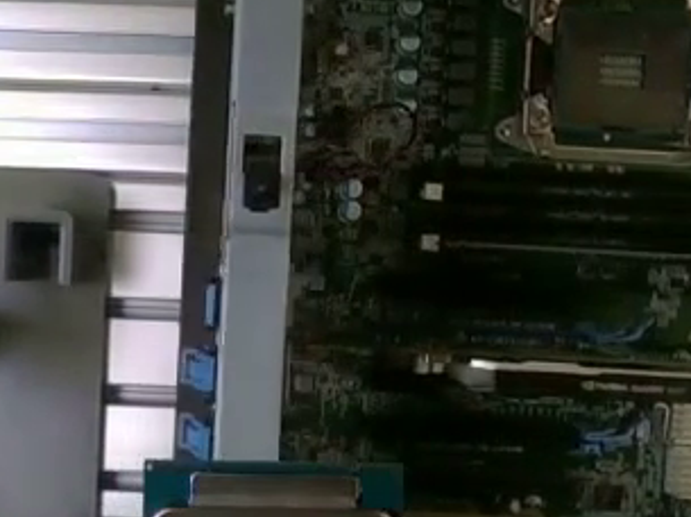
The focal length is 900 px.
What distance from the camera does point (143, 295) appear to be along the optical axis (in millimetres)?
395

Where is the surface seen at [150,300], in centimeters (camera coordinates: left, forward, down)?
(8.8, 39.5, 1.9)

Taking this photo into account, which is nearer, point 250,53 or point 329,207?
point 250,53

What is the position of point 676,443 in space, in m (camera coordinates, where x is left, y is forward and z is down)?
(-0.139, 0.403, 0.079)

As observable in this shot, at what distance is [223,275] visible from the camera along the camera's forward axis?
0.241 metres

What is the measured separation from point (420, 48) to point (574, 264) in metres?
0.113

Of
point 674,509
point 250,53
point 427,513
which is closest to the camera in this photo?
point 250,53

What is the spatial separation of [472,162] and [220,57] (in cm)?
11.5

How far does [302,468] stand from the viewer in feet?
0.528

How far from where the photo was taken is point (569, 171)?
402mm

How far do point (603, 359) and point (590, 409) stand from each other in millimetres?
82

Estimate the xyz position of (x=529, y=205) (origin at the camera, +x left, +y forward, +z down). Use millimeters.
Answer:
(-76, 398, -22)

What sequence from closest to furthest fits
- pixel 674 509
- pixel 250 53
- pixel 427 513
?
pixel 250 53
pixel 427 513
pixel 674 509

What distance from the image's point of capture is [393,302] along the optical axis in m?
0.392

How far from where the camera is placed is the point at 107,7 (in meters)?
0.393

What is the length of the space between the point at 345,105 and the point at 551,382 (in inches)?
5.57

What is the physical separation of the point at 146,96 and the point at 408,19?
11.8cm

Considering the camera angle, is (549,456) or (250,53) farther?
(549,456)

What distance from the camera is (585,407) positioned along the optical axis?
0.404 m

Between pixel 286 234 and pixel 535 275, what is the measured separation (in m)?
0.193

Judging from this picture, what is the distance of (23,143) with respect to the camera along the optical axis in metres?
0.387

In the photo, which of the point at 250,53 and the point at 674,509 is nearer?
the point at 250,53

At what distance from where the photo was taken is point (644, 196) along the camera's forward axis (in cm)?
40.7
